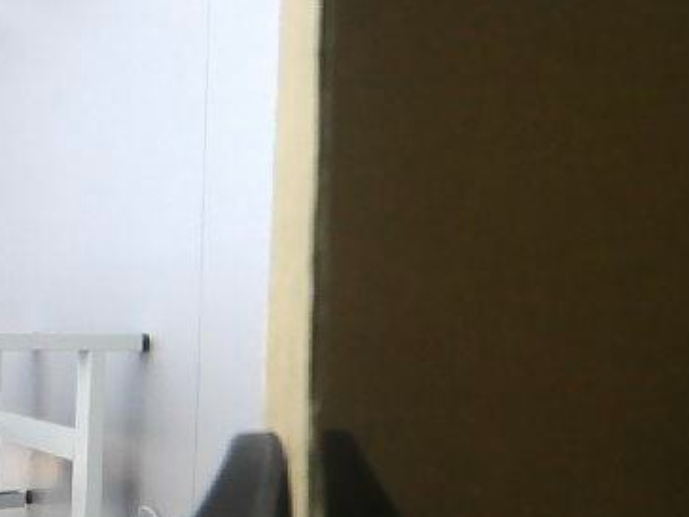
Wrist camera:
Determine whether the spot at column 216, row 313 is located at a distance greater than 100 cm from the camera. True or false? True
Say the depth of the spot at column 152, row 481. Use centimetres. About 246.7 cm from the camera.
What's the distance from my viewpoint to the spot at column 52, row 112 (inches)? It's roughly 128.6 in from the lens.
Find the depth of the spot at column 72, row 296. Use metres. 3.013 m, roughly.
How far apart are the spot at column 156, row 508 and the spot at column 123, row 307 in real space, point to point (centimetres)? That's roughly 58.6 cm.
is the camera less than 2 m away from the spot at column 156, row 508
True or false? False
